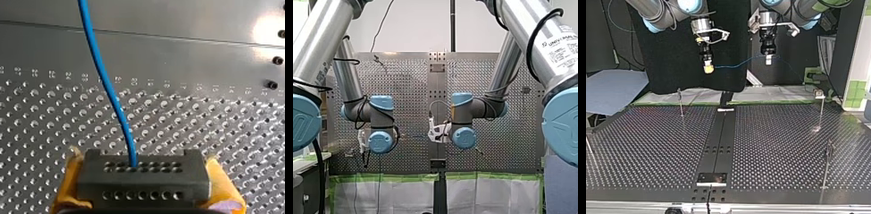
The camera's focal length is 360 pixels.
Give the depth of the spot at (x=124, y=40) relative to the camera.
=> Roughly 42.9 centimeters.
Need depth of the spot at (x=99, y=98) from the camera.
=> The camera is 44.9 centimeters from the spot at (x=99, y=98).
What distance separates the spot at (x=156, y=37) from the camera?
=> 42.9 centimeters or so.
